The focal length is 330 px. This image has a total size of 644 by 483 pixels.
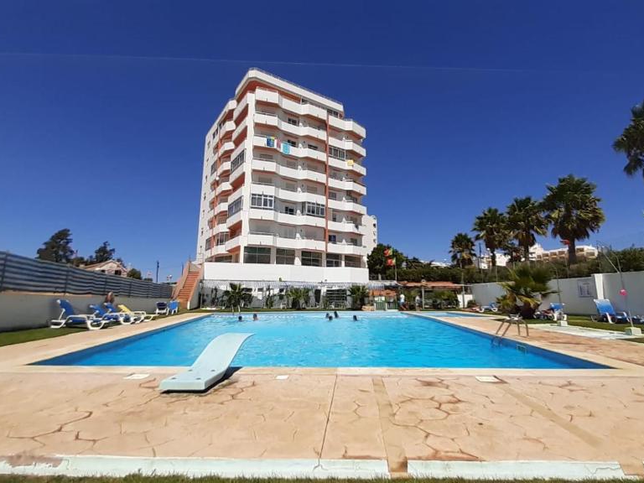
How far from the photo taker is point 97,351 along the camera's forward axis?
28.8ft

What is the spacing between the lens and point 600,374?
15.8 feet

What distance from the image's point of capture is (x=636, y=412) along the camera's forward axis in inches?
128

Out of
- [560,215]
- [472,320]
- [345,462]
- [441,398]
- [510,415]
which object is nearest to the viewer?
[345,462]

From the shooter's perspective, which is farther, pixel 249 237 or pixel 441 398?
pixel 249 237

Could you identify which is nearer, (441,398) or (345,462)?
(345,462)

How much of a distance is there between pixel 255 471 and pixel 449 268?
65371 mm

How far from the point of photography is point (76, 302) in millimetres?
15034

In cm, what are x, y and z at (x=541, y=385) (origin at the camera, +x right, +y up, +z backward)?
(314, -205, -437)

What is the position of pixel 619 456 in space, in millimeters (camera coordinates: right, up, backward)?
(2360, -1703, -2360)

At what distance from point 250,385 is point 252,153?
3501 centimetres

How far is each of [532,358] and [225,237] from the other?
36.4m

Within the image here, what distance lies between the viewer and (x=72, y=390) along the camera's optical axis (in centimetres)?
464

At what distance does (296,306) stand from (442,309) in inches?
495

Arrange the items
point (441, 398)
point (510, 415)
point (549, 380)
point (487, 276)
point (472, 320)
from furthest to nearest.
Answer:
point (487, 276) > point (472, 320) > point (549, 380) > point (441, 398) > point (510, 415)

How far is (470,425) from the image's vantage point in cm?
306

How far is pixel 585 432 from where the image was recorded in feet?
9.22

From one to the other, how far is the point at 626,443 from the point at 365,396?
2565 millimetres

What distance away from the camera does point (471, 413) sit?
11.0 feet

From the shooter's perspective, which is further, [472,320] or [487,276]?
[487,276]

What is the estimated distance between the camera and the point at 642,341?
8006 mm

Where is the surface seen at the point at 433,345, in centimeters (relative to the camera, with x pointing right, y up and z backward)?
(404, -372, -1132)

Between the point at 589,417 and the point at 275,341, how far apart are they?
34.9 ft
